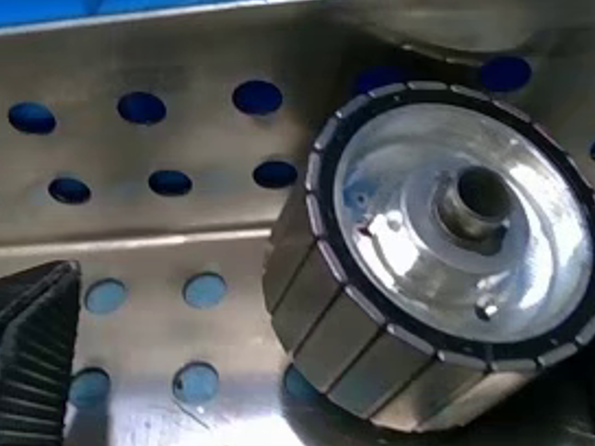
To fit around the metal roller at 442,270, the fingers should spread 4 centimeters.
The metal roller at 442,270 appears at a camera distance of 9 centimeters.
